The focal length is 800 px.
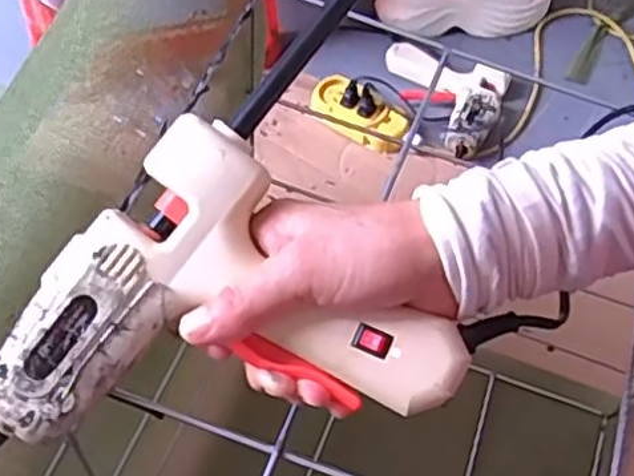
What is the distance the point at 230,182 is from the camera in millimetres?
339

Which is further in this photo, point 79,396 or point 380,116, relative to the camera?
point 380,116

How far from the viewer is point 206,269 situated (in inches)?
13.22

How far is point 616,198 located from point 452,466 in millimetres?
504

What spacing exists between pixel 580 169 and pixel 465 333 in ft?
0.274

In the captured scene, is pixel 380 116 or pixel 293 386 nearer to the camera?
pixel 293 386

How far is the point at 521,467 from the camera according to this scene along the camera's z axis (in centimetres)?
76.8

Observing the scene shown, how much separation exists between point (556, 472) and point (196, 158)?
0.576 m

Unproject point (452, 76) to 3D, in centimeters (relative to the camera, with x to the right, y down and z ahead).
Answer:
(17.4, -20.5, 101.0)

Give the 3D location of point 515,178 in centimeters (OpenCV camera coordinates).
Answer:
(8.1, -2.4, 32.2)

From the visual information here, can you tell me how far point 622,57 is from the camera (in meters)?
1.089

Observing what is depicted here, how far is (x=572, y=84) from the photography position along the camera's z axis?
105.7 centimetres

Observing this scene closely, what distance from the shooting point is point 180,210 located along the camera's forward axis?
34.5cm

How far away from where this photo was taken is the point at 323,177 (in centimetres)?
96.7

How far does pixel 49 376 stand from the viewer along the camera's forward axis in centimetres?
32.9

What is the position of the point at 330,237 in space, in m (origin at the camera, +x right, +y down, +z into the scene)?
(0.006, 0.000, 0.322)

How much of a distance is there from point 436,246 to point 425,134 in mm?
712

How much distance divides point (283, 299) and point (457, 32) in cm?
87.6

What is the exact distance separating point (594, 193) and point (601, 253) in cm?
2.7

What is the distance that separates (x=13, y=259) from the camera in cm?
39.1
